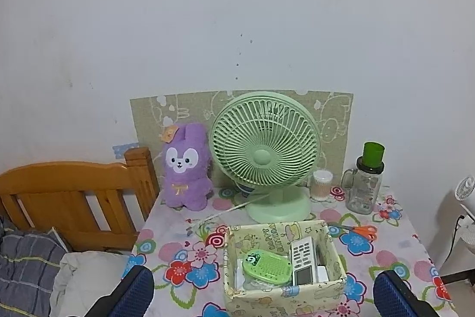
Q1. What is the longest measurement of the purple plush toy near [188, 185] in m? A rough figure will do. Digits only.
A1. 0.23

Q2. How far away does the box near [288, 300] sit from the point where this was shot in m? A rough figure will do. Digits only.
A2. 0.41

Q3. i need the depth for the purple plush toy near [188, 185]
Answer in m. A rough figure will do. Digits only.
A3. 0.67

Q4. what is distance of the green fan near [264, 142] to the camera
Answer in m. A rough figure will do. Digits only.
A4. 0.48

